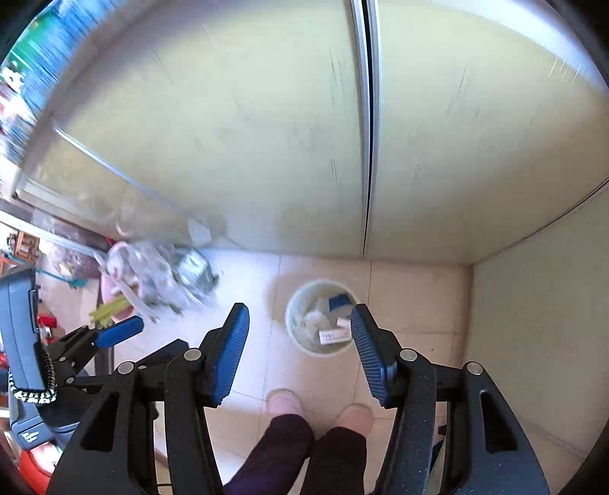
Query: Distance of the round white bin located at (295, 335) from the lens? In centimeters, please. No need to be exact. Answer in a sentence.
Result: From the lens, the round white bin located at (295, 335) is about 52 centimeters away.
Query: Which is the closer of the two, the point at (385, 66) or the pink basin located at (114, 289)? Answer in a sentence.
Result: Between the point at (385, 66) and the pink basin located at (114, 289), the one that comes first in depth is the point at (385, 66).
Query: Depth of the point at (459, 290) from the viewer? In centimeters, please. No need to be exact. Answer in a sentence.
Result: The depth of the point at (459, 290) is 55 centimeters.
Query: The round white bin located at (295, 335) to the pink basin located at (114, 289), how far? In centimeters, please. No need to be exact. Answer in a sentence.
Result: In the real scene, the round white bin located at (295, 335) and the pink basin located at (114, 289) are separated by 76 centimeters, point to point.
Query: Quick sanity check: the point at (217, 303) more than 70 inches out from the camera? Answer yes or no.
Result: No.
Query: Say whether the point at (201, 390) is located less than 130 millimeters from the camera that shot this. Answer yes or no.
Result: Yes.
